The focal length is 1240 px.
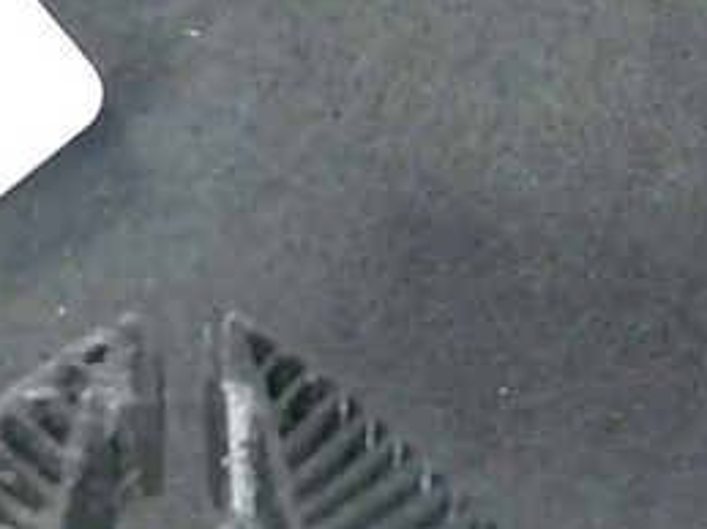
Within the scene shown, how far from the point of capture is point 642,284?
0.617 feet

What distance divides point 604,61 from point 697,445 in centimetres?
5.9

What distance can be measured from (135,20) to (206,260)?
35mm

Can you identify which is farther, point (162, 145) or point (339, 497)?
point (162, 145)

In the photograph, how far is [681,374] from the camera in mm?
190

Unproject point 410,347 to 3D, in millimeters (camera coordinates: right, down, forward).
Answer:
(8, 12, 182)

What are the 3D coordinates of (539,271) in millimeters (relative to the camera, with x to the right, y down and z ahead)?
(27, 1, 185)

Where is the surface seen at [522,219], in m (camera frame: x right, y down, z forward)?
(0.025, -0.007, 0.184)

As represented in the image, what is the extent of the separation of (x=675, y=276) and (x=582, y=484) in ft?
0.110

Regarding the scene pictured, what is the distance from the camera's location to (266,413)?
11.8cm

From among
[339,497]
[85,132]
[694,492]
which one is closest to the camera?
[339,497]

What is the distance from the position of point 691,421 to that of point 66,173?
0.099m

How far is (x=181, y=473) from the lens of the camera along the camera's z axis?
0.576ft

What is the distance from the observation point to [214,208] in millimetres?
174

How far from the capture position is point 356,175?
0.178 metres

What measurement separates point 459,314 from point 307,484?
0.254 feet

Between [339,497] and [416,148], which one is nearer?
[339,497]

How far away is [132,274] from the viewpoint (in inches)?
6.80

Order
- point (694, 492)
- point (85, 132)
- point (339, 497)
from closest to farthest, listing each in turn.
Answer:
point (339, 497)
point (85, 132)
point (694, 492)

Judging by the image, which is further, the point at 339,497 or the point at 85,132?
the point at 85,132

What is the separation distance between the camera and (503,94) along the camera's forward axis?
0.182 metres

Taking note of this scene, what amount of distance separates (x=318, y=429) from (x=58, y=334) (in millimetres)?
67

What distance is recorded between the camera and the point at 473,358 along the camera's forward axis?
7.23 inches
